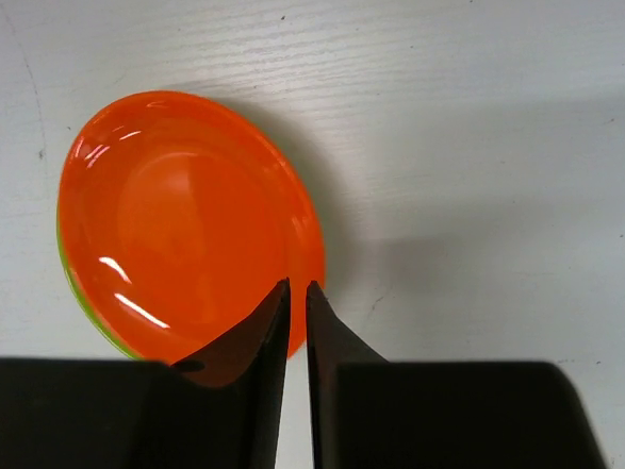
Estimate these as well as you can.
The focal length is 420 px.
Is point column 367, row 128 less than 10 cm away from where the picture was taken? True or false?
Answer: false
